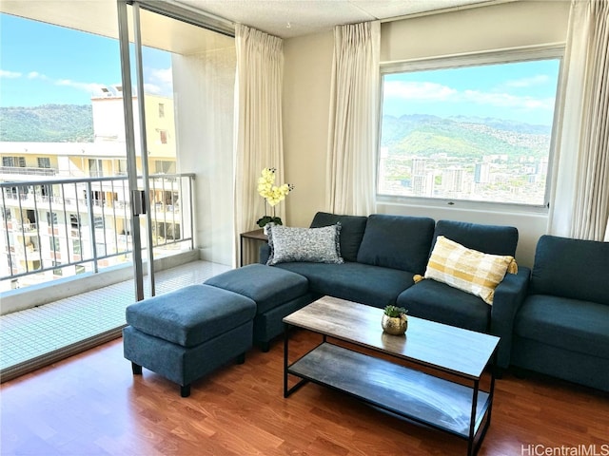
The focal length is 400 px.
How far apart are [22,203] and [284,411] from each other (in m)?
3.02

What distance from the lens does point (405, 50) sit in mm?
3578

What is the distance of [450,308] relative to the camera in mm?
2604

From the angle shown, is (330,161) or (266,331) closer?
(266,331)

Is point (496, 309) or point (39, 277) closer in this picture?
point (496, 309)

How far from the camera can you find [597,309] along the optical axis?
2.55 m

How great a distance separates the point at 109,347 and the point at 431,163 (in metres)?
3.05

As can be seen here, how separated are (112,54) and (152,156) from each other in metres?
0.90

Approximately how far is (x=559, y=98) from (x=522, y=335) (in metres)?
1.82

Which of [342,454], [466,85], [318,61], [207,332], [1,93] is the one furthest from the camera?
[318,61]

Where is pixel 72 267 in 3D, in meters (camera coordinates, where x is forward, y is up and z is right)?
(3.98, -0.39, -2.30)

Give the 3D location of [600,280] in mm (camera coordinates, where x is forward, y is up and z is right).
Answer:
(2684, -354, 1984)

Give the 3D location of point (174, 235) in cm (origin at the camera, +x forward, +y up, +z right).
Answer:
(388, -7, -126)

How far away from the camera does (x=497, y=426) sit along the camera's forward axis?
2.13m

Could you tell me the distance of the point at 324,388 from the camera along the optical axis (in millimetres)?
2457

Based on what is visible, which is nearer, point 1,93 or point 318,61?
point 1,93

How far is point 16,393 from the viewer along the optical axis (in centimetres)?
236

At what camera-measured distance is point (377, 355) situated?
284 centimetres

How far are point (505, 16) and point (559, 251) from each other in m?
1.85

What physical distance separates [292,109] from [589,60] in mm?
2588

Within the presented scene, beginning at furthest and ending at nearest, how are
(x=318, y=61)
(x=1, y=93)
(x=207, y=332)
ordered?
1. (x=318, y=61)
2. (x=1, y=93)
3. (x=207, y=332)

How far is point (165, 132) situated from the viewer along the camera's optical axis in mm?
3393

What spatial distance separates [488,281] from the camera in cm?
269
